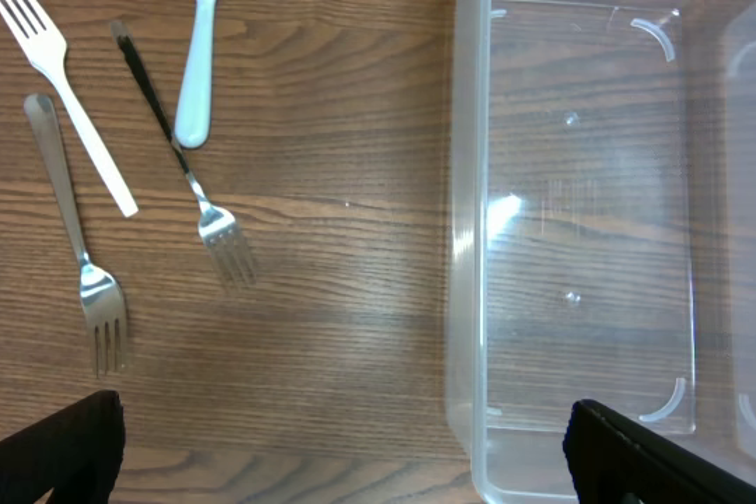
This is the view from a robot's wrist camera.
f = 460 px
**Question:** relative position of the white plastic fork at [35, 32] wrt fingertips in gripper coords
A rough figure will do.
**Answer:** 209 mm to the left, then 72 mm up, then 265 mm forward

